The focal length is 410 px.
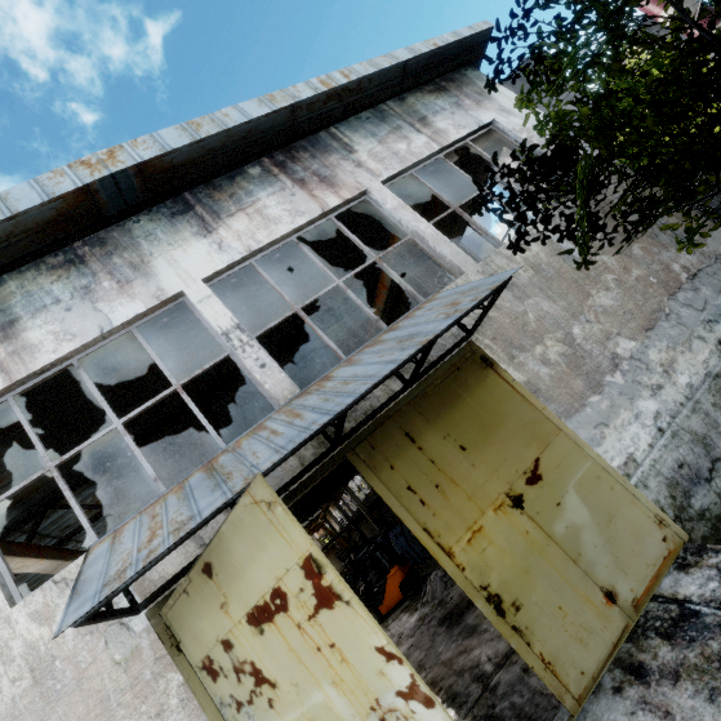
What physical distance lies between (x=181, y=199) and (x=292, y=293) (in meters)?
5.73

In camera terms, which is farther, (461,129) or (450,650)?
(461,129)

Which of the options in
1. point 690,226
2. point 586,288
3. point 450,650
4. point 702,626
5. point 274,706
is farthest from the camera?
point 450,650

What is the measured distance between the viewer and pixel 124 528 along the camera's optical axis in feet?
15.2

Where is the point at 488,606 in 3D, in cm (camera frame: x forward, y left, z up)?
(497, -154, -298)

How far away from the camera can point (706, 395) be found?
6.88 meters

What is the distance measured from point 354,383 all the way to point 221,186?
17.4 ft

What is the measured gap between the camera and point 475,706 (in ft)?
20.4

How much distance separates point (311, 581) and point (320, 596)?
127 millimetres

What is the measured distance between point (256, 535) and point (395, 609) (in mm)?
14795

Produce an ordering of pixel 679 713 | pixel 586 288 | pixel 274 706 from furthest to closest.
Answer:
1. pixel 586 288
2. pixel 679 713
3. pixel 274 706

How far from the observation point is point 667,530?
18.7 ft

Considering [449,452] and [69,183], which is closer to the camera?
[449,452]

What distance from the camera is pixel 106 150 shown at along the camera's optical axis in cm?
688

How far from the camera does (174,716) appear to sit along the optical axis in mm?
4133

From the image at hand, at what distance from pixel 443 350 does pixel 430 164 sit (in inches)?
190

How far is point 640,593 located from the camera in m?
5.26

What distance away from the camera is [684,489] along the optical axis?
6049mm

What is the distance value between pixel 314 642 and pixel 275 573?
0.60m

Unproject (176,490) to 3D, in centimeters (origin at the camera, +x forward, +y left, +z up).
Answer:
(485, 222, -157)

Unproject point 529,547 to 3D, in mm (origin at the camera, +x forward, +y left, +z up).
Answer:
(5361, -2183, -2426)

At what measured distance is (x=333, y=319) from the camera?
16.7 metres

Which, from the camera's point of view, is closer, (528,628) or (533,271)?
(528,628)
